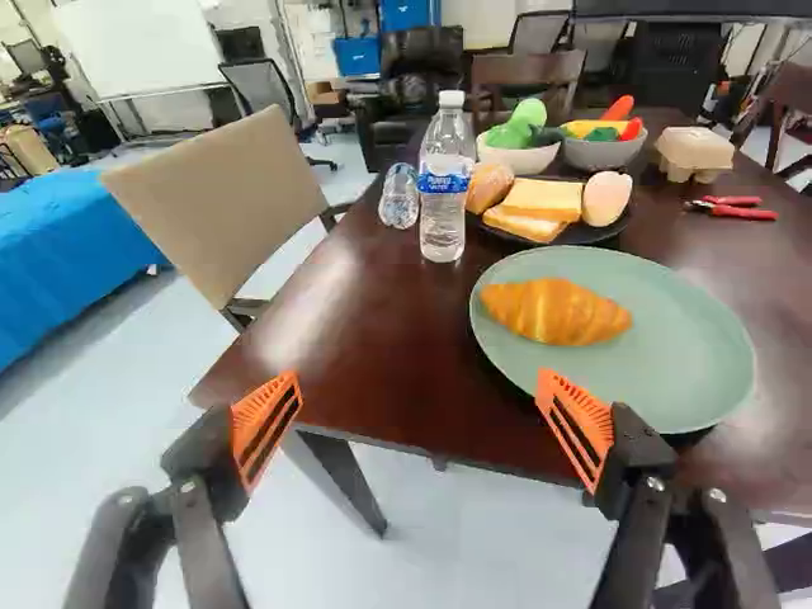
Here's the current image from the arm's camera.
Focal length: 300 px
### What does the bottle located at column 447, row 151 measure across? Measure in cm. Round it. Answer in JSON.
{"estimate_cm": 6}

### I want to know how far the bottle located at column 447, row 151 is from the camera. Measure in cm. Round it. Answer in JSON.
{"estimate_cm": 33}

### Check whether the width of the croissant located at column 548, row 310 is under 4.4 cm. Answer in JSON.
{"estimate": false}

